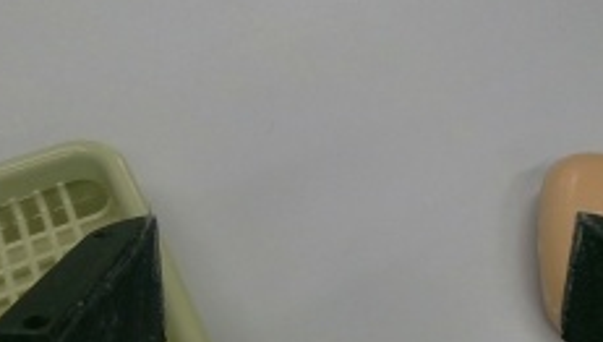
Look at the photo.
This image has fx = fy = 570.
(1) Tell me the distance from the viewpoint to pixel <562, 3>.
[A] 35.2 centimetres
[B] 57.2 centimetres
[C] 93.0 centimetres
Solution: A
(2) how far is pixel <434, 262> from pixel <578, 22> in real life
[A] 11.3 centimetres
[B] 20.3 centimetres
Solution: B
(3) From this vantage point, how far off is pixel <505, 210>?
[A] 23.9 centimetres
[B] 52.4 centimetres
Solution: A
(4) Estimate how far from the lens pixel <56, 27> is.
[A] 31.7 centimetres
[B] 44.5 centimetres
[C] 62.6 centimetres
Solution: A
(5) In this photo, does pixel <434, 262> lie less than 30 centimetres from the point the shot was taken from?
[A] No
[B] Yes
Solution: B
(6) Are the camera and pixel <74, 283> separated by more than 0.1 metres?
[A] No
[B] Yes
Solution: A
